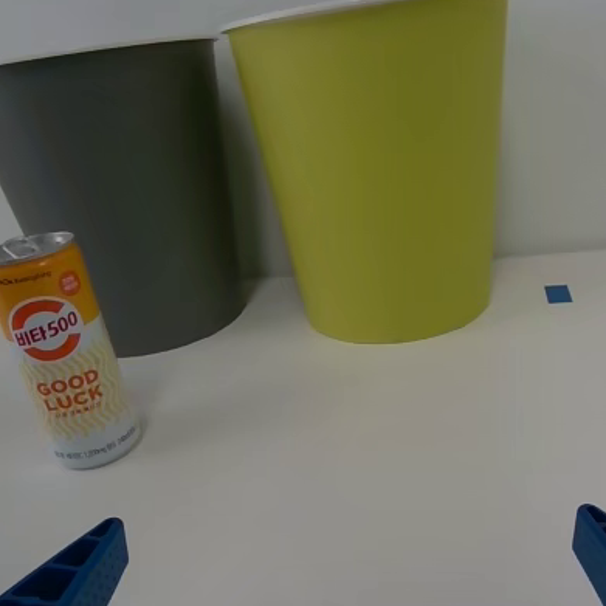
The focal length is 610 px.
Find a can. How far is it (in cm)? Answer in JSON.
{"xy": [47, 301], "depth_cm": 31.9}
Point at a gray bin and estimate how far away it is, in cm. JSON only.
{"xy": [137, 160], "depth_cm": 43.8}
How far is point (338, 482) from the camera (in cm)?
32.7
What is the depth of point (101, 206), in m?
0.446
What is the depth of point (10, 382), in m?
0.497
